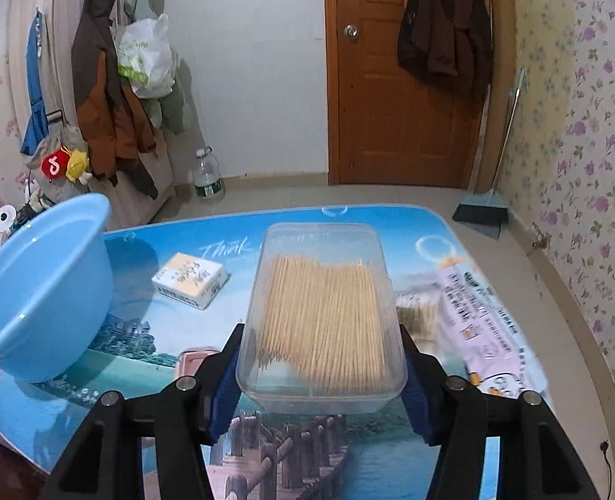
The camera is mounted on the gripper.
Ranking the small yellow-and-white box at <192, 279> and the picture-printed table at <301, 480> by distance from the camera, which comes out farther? The small yellow-and-white box
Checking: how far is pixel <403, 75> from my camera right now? 1186 millimetres
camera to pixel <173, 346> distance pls 209 millimetres
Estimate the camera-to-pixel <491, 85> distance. 1060 millimetres
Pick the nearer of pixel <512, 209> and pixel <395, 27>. Pixel <395, 27>
